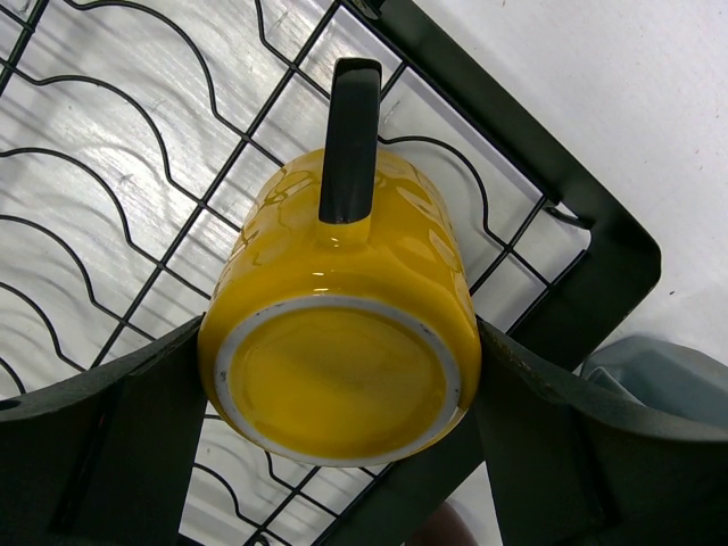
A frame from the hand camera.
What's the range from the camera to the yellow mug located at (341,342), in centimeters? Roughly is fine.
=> 11 cm
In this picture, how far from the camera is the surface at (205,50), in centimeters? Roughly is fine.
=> 20 cm
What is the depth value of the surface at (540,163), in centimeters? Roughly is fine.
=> 19 cm
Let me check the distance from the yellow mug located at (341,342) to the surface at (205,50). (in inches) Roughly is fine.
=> 6 in
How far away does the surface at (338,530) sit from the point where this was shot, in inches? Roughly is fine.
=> 10 in
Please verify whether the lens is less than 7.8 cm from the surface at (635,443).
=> yes
